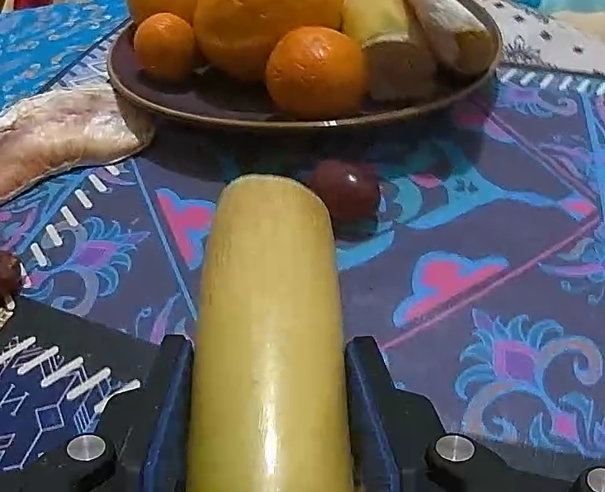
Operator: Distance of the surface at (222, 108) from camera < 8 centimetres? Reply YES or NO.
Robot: NO
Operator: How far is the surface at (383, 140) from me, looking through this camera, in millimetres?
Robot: 199 millimetres
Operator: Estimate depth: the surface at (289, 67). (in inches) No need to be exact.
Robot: 7 inches
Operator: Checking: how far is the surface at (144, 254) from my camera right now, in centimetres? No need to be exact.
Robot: 16 centimetres
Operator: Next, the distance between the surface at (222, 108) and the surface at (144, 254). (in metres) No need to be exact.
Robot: 0.08 metres
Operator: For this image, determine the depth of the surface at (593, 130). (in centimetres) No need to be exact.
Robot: 20 centimetres
